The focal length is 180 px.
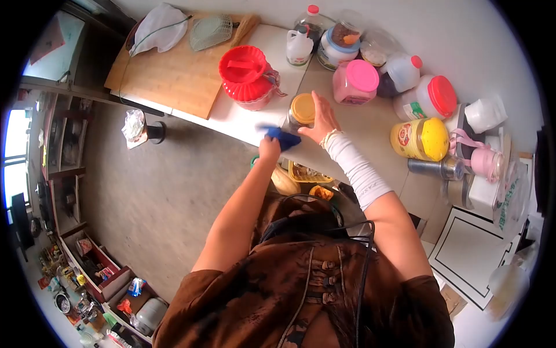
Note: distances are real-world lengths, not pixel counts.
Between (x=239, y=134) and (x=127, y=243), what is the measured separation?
2160 mm

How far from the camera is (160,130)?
1.310 meters

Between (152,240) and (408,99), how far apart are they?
233.1 cm

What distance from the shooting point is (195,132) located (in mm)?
1332

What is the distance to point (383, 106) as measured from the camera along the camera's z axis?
664 mm

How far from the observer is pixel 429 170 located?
0.506m

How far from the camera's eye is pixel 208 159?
4.425ft

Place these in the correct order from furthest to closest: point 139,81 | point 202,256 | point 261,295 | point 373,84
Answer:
point 139,81 > point 373,84 > point 202,256 > point 261,295

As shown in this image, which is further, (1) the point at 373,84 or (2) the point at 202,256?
(1) the point at 373,84

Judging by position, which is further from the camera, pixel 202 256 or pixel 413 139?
pixel 413 139

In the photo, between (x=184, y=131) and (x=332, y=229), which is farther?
(x=184, y=131)

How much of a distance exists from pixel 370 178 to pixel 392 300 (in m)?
0.239

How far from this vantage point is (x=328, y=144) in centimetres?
40.9

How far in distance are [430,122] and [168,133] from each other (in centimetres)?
173.8

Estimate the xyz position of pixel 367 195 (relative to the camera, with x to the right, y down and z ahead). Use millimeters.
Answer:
(184, 48, 330)

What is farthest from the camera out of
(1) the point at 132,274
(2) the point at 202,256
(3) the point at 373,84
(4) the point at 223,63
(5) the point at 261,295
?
(1) the point at 132,274

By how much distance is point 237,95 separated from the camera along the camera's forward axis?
1.585ft

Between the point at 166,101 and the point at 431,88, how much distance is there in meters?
0.991

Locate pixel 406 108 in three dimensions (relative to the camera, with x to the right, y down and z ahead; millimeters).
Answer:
(517, -253, 540)

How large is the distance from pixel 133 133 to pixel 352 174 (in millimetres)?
1324

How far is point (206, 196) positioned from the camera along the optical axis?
4.468 feet

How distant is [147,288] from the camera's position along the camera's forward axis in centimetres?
153.2

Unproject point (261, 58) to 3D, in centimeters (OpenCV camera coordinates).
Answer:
(-4.1, -30.1, 40.4)
